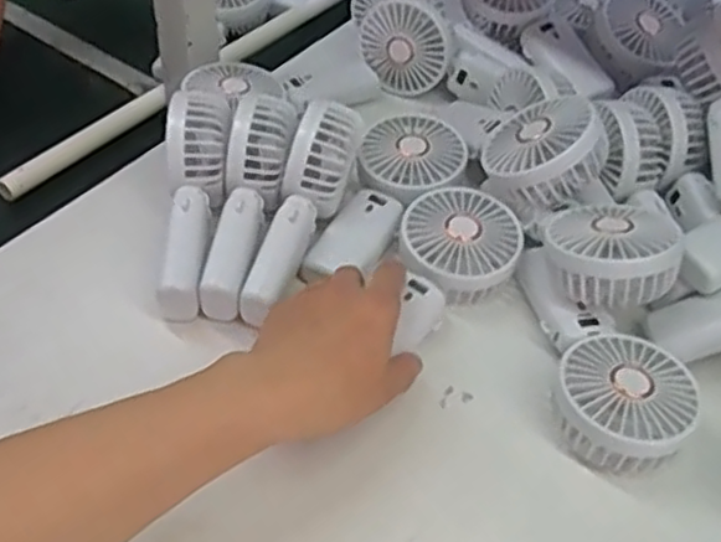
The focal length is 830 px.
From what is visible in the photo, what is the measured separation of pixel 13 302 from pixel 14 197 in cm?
12.9

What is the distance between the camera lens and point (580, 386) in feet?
1.73

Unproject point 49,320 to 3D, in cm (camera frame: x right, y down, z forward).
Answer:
(-21.7, 3.5, 57.1)

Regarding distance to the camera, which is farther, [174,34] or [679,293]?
[174,34]

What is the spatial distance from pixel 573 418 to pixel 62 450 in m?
0.30

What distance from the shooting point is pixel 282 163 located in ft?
2.01

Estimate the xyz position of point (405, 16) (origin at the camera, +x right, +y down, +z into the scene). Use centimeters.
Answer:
(4.0, -22.9, 75.1)

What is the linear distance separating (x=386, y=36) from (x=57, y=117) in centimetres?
30.5

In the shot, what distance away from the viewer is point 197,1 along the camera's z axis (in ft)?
2.24

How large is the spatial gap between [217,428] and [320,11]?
0.64m

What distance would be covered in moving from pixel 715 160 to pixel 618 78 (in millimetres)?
171

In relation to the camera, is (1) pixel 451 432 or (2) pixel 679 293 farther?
(2) pixel 679 293

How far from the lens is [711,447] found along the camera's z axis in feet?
1.79

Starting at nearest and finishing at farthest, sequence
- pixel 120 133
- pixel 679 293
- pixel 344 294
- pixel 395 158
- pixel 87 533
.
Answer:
pixel 87 533, pixel 344 294, pixel 679 293, pixel 395 158, pixel 120 133

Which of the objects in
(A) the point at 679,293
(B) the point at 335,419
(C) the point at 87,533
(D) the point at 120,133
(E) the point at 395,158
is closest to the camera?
(C) the point at 87,533

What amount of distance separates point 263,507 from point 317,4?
0.63 metres

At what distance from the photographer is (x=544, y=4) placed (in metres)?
0.78

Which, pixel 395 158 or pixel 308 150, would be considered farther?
pixel 395 158

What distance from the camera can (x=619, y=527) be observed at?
506mm

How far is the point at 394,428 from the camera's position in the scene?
1.751 feet

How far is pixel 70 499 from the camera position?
0.36 m

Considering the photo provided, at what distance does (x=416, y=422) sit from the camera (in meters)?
0.54

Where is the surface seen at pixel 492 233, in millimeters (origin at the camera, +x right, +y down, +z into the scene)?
(96, -27, 608)
